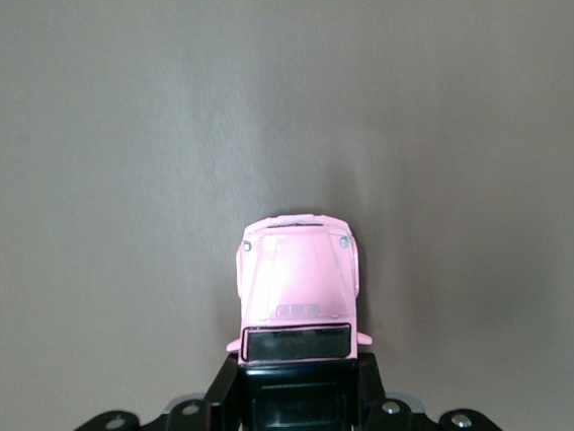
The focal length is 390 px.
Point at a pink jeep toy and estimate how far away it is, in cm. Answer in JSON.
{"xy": [298, 286], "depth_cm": 15.6}
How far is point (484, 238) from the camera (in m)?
0.182
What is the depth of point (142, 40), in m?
0.175
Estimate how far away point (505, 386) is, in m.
0.186
